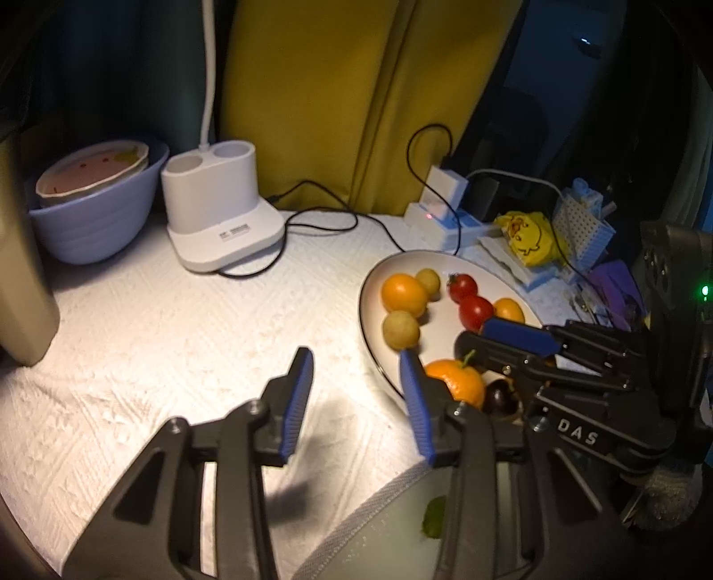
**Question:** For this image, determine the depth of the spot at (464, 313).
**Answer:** 20.5 centimetres or so.

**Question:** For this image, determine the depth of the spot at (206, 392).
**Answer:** 12.9 centimetres or so.

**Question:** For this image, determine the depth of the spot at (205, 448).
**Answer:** 6.4 centimetres or so.

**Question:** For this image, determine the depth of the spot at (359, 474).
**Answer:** 11.9 centimetres or so.

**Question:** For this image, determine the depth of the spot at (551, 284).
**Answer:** 32.3 centimetres or so.

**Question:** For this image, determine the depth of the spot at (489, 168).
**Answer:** 31.4 centimetres or so.

